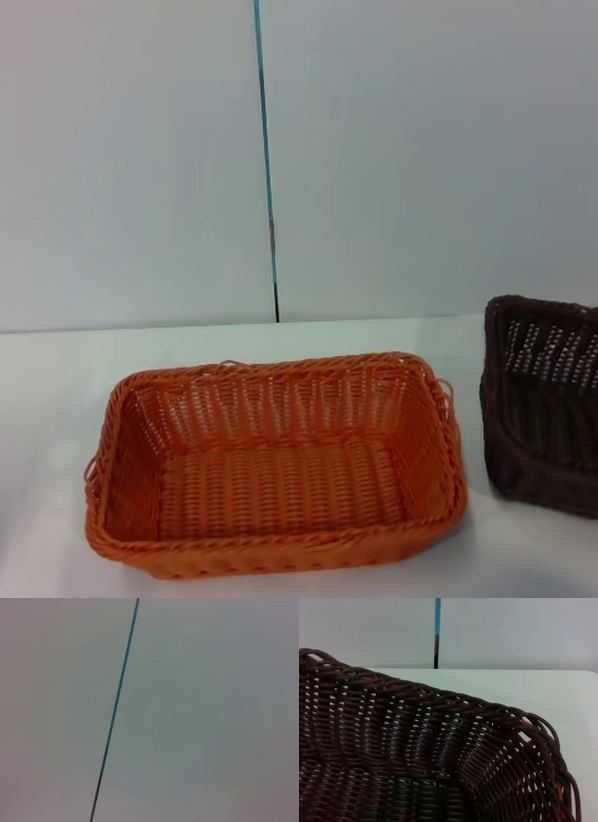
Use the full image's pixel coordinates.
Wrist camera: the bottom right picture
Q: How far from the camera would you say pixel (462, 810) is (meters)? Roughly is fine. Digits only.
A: 0.32
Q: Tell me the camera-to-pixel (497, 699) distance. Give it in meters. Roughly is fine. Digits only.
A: 0.47
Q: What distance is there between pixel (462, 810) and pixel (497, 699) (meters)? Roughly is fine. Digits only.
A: 0.21
